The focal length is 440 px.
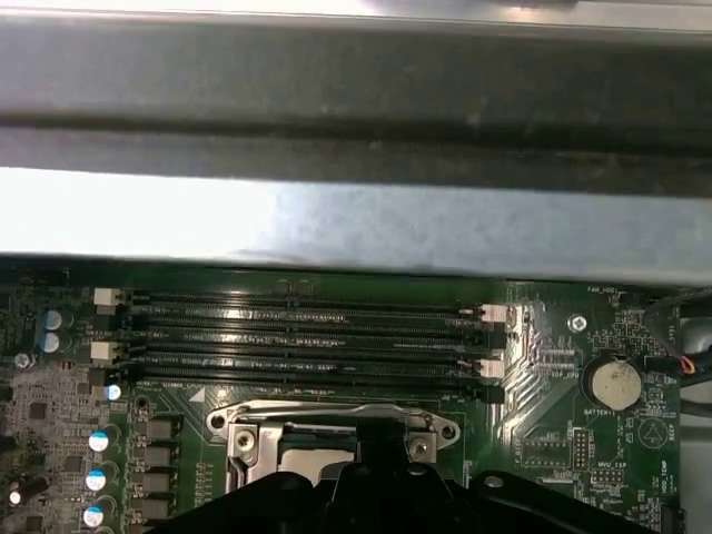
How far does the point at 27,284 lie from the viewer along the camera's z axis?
7.21 inches

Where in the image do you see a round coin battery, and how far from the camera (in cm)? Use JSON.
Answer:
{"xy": [612, 384], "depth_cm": 17.5}

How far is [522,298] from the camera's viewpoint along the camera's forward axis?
18.3cm

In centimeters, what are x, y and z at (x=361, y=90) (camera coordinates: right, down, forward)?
(0.1, -1.4, 3.3)

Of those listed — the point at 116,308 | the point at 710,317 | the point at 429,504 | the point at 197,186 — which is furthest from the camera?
the point at 710,317

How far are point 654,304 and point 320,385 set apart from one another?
143 millimetres

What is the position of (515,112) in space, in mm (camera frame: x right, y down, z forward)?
(13, -12, 34)

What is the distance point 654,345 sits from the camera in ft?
0.597

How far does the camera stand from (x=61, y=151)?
0.113ft

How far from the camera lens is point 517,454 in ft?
0.588

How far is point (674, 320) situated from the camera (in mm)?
183

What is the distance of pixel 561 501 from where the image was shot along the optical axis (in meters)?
0.100

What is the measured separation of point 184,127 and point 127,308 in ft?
0.522

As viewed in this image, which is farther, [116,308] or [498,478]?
[116,308]

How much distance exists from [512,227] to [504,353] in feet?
0.522

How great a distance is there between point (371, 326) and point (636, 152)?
0.150 meters

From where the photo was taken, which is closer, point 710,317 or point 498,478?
point 498,478

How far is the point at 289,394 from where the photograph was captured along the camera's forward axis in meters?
0.180
